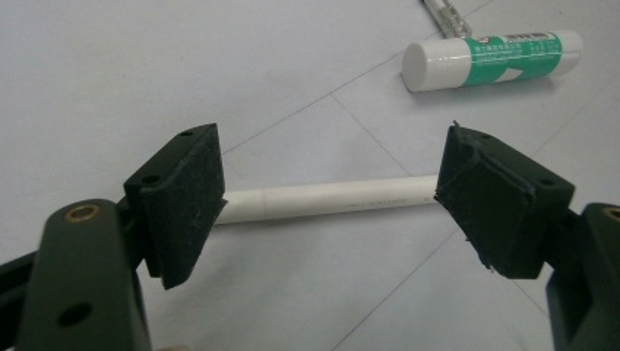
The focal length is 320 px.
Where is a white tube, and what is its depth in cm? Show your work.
Position in the image: (309, 201)
Opposite edges: (325, 185), (328, 212)
Span in pixels = sqrt((328 - 325)**2 + (212 - 185)**2) = 27 px
Actual span ~ 1.2 cm
Distance = focal length * actual span / span in pixels = 320 * 1.2 / 27 = 14.2 cm
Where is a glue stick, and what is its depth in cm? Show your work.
Position in the image: (455, 62)
Opposite edges: (403, 68), (582, 48)
Span in pixels = sqrt((582 - 403)**2 + (68 - 48)**2) = 180 px
Actual span ~ 9.8 cm
Distance = focal length * actual span / span in pixels = 320 * 9.8 / 180 = 17.4 cm
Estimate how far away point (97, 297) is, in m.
0.051
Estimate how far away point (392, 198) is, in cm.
14.0
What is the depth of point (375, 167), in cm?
15.4
